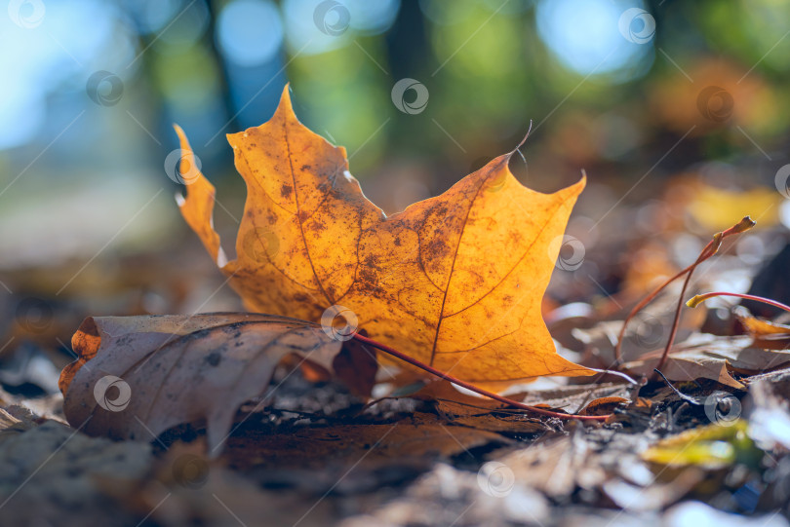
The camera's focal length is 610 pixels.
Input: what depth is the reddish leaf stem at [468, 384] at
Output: Approx. 16.4 cm
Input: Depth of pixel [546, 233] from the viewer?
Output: Approx. 15.6 cm
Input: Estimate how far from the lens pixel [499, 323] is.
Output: Approx. 16.3 cm
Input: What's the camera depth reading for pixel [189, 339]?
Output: Approx. 15.1 cm
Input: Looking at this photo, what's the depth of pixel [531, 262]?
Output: Approx. 15.9 cm
